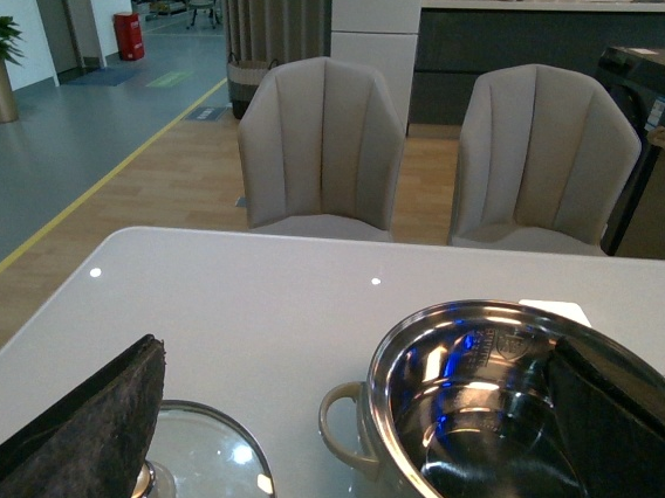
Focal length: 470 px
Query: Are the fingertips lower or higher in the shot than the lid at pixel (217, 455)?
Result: Higher
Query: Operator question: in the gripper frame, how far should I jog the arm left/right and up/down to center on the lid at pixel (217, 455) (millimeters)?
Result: 99 mm to the left, then 335 mm down
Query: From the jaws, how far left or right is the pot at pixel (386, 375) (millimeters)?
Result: 53 mm to the right
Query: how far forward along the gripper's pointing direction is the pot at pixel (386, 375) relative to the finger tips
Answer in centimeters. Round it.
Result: 19 cm
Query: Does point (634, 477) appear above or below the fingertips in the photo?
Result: Below
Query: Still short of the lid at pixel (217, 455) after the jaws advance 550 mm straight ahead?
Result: Nope
